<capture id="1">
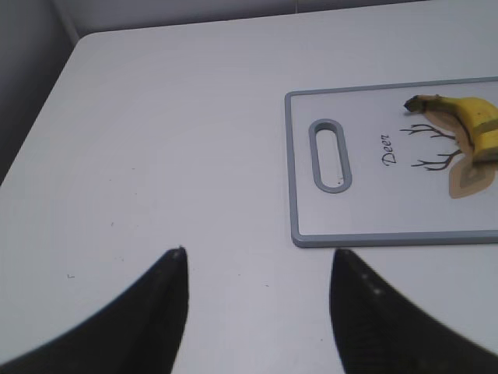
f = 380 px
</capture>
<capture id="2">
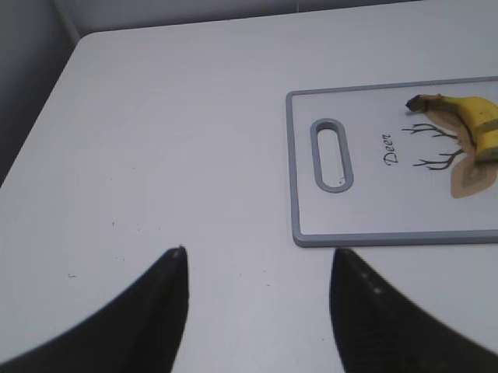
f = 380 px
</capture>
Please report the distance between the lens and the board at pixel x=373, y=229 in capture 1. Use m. Estimated at 0.366 m.
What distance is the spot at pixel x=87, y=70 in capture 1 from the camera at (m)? The depth is 0.606 m.
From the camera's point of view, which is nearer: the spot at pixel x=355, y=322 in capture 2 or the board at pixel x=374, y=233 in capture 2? The spot at pixel x=355, y=322 in capture 2, it seems.
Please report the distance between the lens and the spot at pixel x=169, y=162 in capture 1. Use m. Estimated at 0.460 m.
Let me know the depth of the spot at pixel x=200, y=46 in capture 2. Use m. About 0.614 m from the camera.
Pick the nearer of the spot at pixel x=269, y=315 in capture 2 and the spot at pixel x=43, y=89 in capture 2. the spot at pixel x=269, y=315 in capture 2
